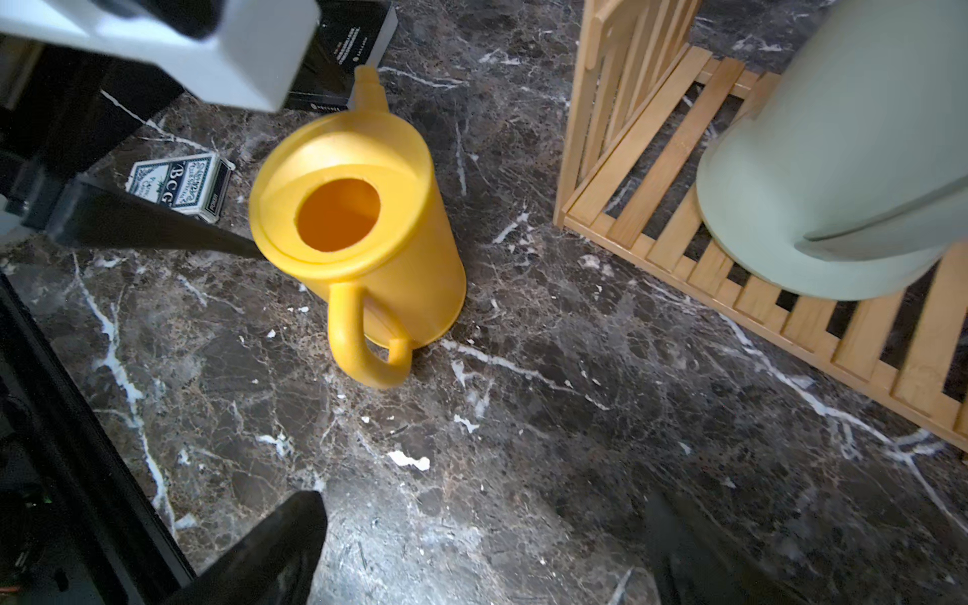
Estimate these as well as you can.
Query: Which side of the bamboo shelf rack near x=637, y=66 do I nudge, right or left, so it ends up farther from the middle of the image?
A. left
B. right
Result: A. left
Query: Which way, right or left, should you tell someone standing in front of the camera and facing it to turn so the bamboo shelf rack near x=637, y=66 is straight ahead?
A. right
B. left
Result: B. left
